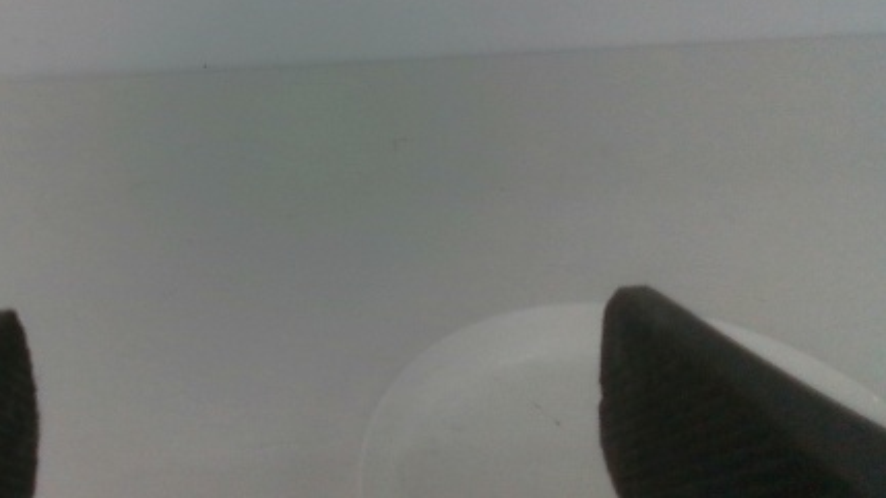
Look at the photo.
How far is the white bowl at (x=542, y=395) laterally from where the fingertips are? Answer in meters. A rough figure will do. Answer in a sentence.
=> It's 0.09 meters to the right.
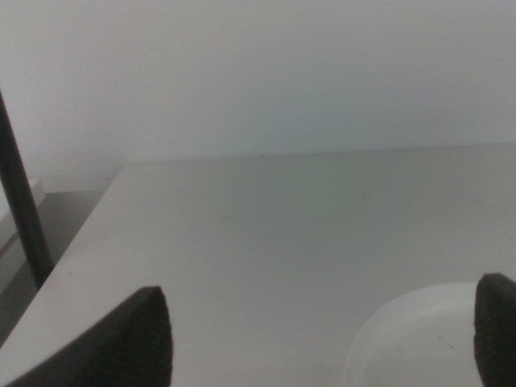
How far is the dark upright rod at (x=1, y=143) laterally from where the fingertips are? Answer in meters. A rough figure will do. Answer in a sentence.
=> It's 0.24 meters to the left.
